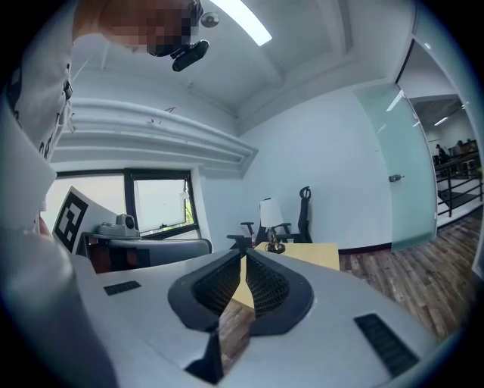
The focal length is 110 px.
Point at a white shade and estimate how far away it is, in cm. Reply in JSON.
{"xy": [271, 217], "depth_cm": 73.8}
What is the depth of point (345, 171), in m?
1.237
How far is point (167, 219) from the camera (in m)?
1.583
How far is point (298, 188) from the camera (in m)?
1.679
